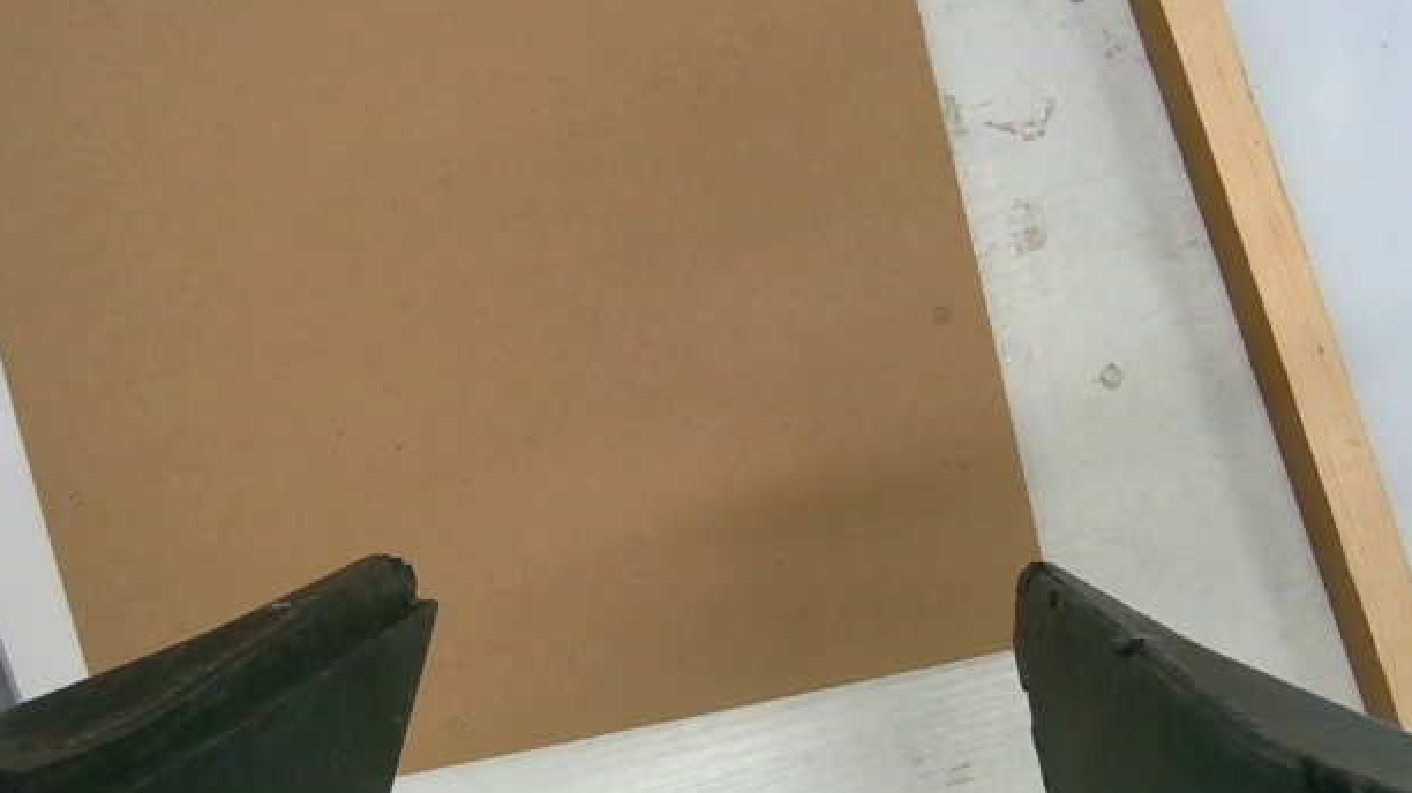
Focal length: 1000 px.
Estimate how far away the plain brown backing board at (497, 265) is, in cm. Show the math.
Physical size: about 30.4 cm
Opposite edges: (7, 367), (951, 171)
Apparent size = sqrt((951 - 7)^2 + (367 - 171)^2) = 964 px
Distance = focal length * physical size / apparent size = 1000 * 30.4 / 964 = 31.5 cm
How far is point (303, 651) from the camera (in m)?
0.110
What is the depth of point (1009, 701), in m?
0.299
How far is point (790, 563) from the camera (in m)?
0.300
